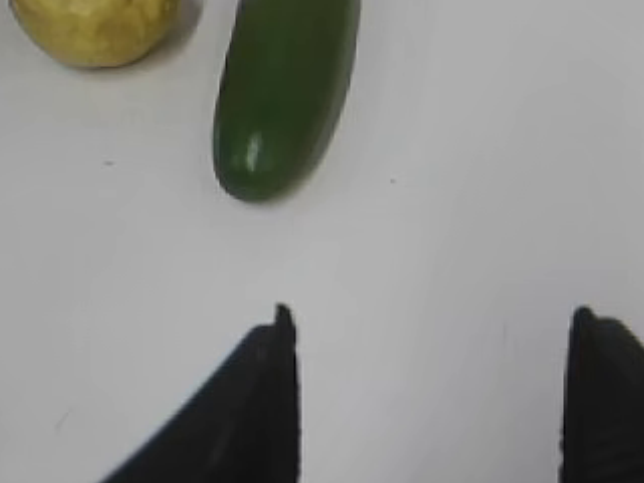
**Is there a cucumber in view? Answer yes or no.**
yes

